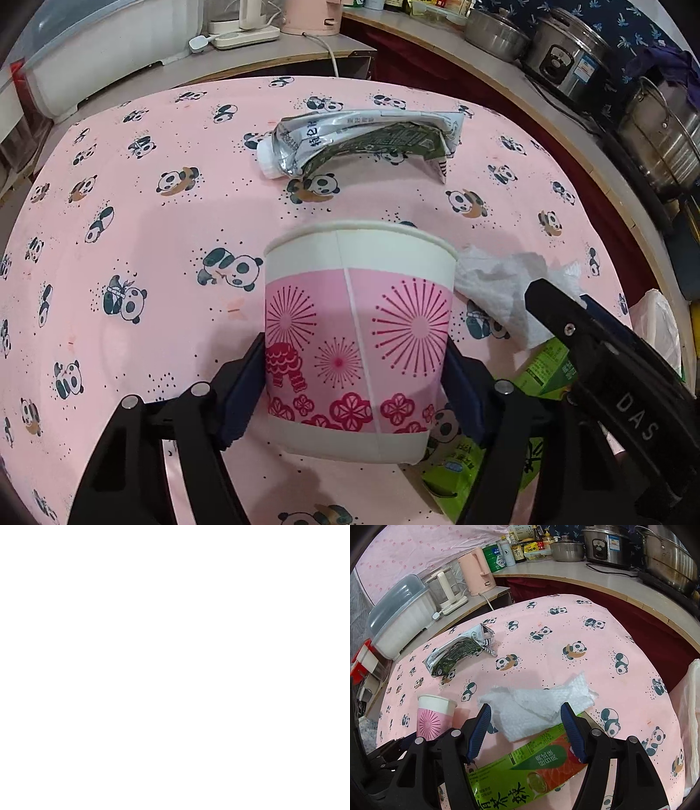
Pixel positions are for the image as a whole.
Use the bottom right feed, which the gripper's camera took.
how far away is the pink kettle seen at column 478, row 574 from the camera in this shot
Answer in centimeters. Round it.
Approx. 49 centimeters
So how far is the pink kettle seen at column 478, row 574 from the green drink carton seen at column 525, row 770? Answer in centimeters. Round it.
Approx. 72 centimeters
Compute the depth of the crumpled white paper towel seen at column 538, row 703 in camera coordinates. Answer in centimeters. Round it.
Approx. 14 centimeters
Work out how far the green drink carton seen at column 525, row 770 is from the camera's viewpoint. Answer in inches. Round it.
Approx. 4 inches
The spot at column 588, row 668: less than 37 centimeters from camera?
Yep
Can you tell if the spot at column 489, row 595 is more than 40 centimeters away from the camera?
Yep
